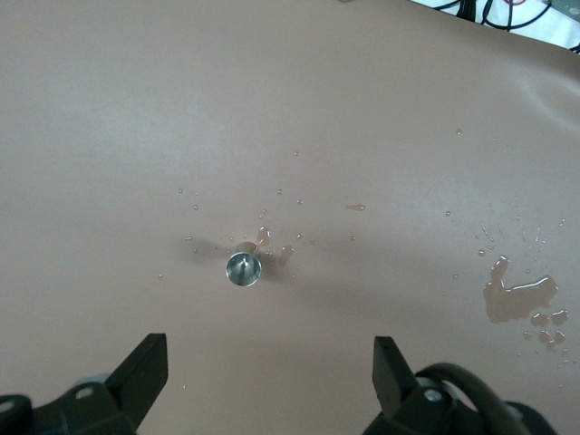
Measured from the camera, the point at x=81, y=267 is 58cm away.
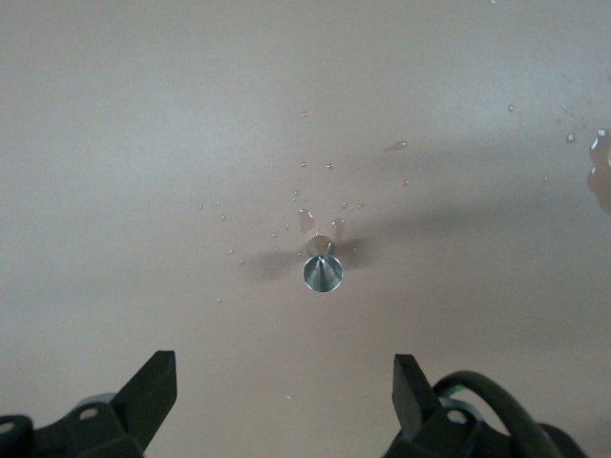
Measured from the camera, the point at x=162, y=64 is 50cm away.
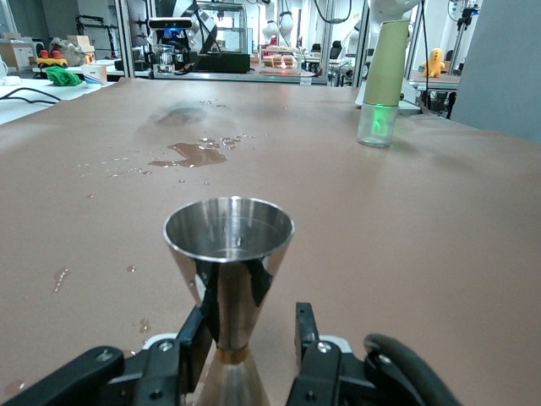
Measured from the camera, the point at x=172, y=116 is 87cm away.
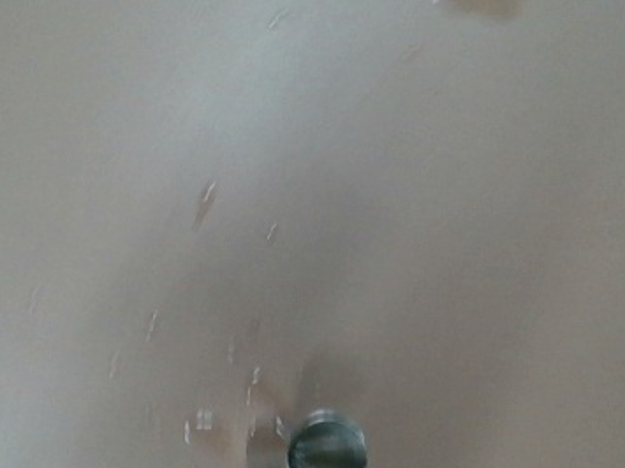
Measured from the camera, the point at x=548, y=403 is 55cm away.
